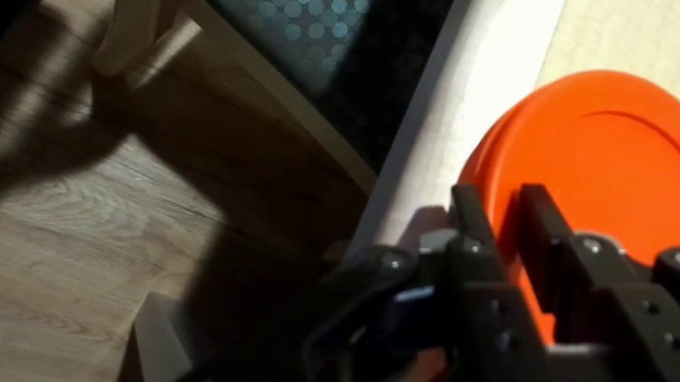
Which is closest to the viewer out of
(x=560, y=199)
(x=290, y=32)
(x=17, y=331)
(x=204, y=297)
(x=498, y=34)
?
(x=560, y=199)

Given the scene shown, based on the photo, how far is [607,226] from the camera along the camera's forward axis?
0.167 m

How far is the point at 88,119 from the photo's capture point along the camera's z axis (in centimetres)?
90.3

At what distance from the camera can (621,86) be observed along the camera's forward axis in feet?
0.558

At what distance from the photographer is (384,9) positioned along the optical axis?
52.9 cm

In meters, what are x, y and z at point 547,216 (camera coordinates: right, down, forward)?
(0.054, 0.007, 0.141)

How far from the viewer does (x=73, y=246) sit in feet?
2.915

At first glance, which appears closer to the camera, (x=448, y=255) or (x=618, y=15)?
(x=448, y=255)

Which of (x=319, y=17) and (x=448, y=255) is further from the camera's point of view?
(x=319, y=17)

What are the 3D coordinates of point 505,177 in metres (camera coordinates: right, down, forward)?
(0.046, -0.004, 0.155)

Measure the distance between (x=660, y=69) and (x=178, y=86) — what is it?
2.774ft

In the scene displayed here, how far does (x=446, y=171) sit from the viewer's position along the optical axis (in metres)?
0.185

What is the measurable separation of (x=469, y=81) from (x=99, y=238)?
0.823 metres

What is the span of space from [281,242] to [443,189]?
0.836 m

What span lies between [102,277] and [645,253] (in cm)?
86.7

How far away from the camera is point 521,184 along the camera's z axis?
157 mm

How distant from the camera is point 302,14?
19.98 inches
